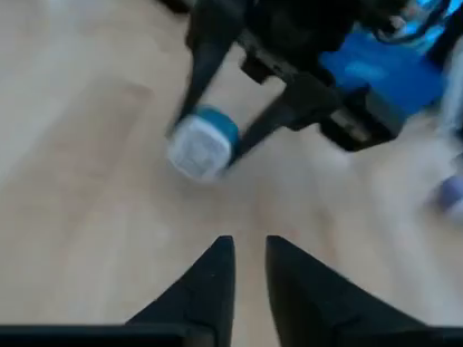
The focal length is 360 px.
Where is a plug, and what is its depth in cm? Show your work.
Location: (202, 144)
Endpoints: (184, 175), (222, 113)
Apparent size = sqrt((222 - 184)^2 + (175 - 113)^2) = 73 px
Real size ≈ 4.0 cm
Depth = focal length * real size / apparent size = 360 * 4.0 / 73 = 19.7 cm
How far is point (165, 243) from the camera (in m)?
0.191
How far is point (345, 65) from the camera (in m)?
0.435
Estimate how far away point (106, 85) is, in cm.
29.3
